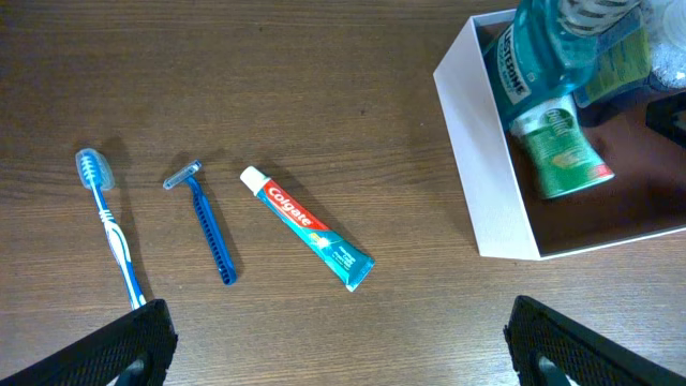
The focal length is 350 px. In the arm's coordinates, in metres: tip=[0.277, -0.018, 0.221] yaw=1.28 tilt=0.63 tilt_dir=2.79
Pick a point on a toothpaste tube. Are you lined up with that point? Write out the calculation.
Toothpaste tube: pixel (351, 264)
Going straight down, the gripper lands at: (332, 272)
Error right in the picture ≈ 0.017 m
Error up in the picture ≈ 0.007 m
Picture right, in the arm's axes = (cos(yaw), sin(yaw)) = (cos(1.28), sin(1.28)) = (0.287, 0.958)
Picture up, in the arm's axes = (-sin(yaw), cos(yaw)) = (-0.958, 0.287)
Move = error right × picture right + error up × picture up = 0.017 × (0.287, 0.958) + 0.007 × (-0.958, 0.287) = (-0.002, 0.018) m
New position = tip + move = (0.277, -0.018) + (-0.002, 0.018) = (0.275, 0.000) m
Distance to move = √((-0.002)² + 0.018²) = 0.018 m
Lined up (within 0.02 m)? 0.018 < 0.02, so yes
